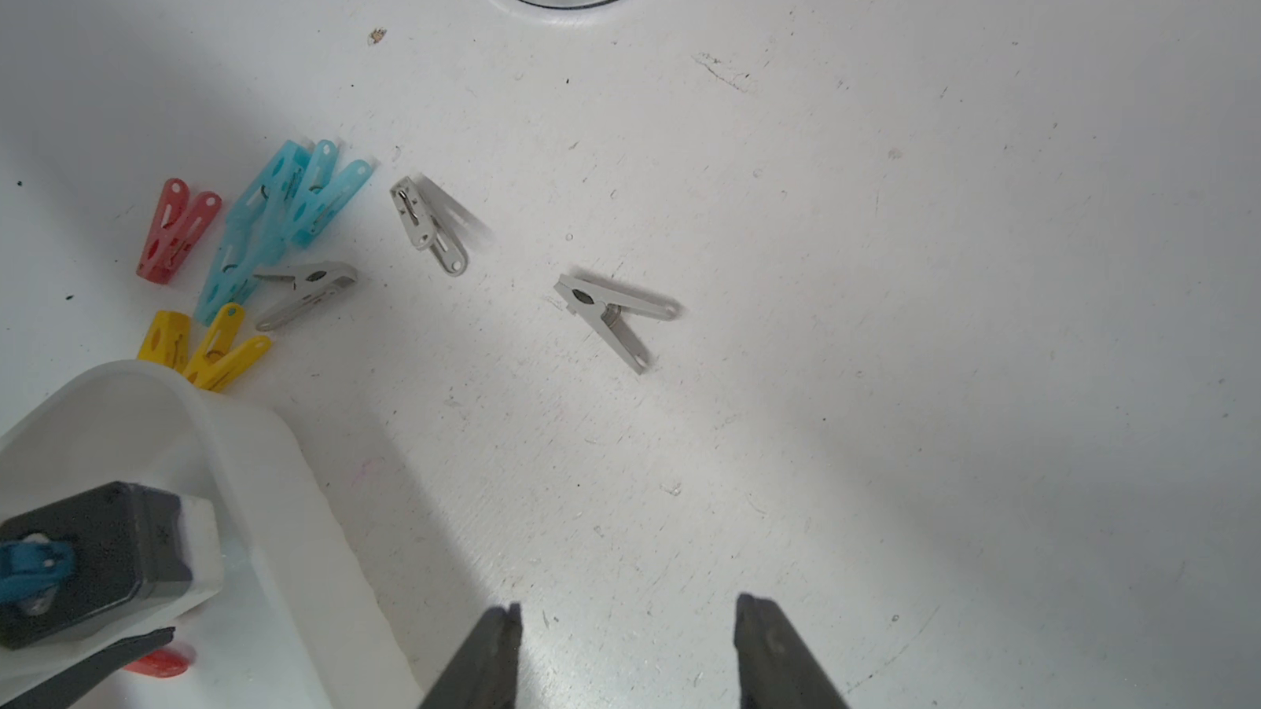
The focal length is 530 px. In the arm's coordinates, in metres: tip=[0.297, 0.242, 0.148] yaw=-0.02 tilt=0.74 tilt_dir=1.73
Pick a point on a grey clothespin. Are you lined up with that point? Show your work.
Grey clothespin: pixel (594, 302)
Spot straight below the gripper: (641, 531)
Offset right in the picture ≈ -0.019 m
Offset up in the picture ≈ 0.094 m
Picture right, in the arm's axes = (cos(yaw), sin(yaw)) = (cos(-0.02), sin(-0.02)) = (1.000, -0.020)
Picture up, in the arm's axes = (-sin(yaw), cos(yaw)) = (0.020, 1.000)
Move = offset right × picture right + offset up × picture up = -0.019 × (1.000, -0.020) + 0.094 × (0.020, 1.000) = (-0.017, 0.094) m
Target = tip + move = (0.297, 0.242) + (-0.017, 0.094) = (0.280, 0.336) m
Distance to move = √((-0.017)² + 0.094²) = 0.096 m
Lined up (within 0.02 m)? 0.096 ≥ 0.02, so no
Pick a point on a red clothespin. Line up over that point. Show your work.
Red clothespin: pixel (181, 219)
Spot straight below the gripper: (641, 531)
Offset right in the picture ≈ -0.250 m
Offset up in the picture ≈ 0.145 m
Picture right, in the arm's axes = (cos(yaw), sin(yaw)) = (cos(-0.02), sin(-0.02)) = (1.000, -0.020)
Picture up, in the arm's axes = (-sin(yaw), cos(yaw)) = (0.020, 1.000)
Move = offset right × picture right + offset up × picture up = -0.250 × (1.000, -0.020) + 0.145 × (0.020, 1.000) = (-0.247, 0.150) m
Target = tip + move = (0.297, 0.242) + (-0.247, 0.150) = (0.050, 0.392) m
Distance to move = √((-0.247)² + 0.150²) = 0.289 m
Already lined up (within 0.02 m)? 0.289 ≥ 0.02, so no
